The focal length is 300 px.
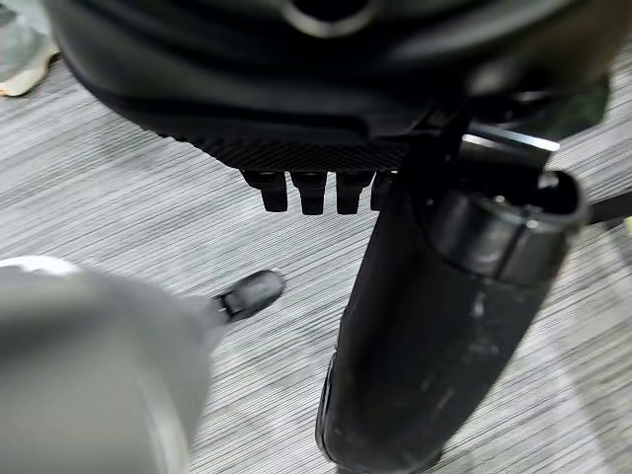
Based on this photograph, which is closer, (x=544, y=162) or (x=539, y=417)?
(x=544, y=162)

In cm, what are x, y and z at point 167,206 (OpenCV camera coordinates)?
(-32.1, -8.2, 60.2)

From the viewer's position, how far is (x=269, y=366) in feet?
1.873

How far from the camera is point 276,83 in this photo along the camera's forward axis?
47mm

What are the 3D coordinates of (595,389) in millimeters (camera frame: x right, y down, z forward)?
(507, 268, 568)

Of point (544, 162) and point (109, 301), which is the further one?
point (109, 301)

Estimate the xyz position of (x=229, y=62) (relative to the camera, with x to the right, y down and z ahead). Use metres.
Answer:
(-0.015, -0.027, 0.045)

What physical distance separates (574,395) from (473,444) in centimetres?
21.4

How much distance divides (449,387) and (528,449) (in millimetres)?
696

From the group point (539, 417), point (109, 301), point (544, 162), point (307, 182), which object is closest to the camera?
point (544, 162)

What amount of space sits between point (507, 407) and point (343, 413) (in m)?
0.642

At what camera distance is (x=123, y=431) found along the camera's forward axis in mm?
140

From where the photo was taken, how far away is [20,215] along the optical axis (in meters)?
0.592

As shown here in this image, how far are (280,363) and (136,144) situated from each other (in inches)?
20.80

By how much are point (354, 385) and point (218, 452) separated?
63.0cm

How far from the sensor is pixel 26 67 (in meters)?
0.593

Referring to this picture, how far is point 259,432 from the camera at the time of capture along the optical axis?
562mm

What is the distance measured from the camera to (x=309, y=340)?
57.6 cm

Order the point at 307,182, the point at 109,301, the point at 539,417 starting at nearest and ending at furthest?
the point at 307,182 < the point at 109,301 < the point at 539,417

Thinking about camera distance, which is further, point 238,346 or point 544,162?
point 238,346

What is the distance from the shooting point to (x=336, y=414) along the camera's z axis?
0.273 feet

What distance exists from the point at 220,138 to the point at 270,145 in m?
0.011

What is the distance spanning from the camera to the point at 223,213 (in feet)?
1.972
